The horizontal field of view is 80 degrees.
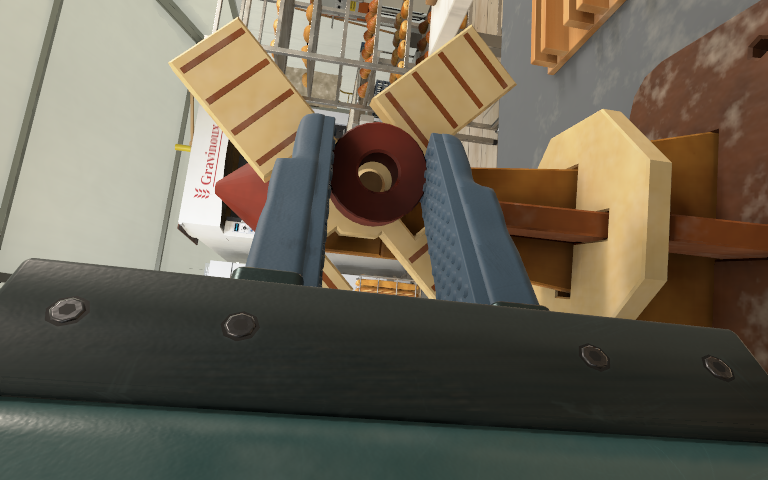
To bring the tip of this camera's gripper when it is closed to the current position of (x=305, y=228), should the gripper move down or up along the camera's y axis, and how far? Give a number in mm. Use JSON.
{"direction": "down", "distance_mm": 27}

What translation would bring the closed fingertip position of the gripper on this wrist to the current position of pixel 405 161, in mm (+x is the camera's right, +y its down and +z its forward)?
(9, 4, -5)

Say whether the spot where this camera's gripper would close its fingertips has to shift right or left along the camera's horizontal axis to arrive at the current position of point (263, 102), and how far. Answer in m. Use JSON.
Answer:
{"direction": "left", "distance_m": 0.046}

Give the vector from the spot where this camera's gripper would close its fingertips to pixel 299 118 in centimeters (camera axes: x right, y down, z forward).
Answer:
(-3.2, -1.9, 3.2)

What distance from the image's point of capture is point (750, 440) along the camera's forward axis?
6.3cm

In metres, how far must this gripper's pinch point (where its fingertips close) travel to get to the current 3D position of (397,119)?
0.046

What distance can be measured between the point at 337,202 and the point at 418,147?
3.1 centimetres

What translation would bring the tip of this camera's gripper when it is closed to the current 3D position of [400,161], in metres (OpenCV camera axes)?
(0.007, 0.004, -0.006)

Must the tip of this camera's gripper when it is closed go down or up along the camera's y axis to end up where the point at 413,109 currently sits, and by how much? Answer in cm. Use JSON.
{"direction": "up", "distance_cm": 2.6}

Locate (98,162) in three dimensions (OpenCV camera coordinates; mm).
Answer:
(-3237, -879, 5171)

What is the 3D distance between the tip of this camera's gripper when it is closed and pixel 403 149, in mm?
9

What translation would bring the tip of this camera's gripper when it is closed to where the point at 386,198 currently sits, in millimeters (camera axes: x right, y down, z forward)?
(3, 16, -7)

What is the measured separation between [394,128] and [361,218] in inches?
1.21

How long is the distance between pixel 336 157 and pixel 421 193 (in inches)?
1.14

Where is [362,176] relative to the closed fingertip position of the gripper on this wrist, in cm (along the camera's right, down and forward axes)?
(-0.6, 0.6, 1.4)

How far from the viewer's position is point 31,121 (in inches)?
169.68

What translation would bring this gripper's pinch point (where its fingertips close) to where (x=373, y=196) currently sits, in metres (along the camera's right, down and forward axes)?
(-0.002, 0.016, -0.008)

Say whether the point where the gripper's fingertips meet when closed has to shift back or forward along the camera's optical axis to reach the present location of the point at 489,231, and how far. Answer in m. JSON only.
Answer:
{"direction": "back", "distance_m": 0.042}

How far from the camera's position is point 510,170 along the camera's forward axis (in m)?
0.238

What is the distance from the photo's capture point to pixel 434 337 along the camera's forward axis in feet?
0.210
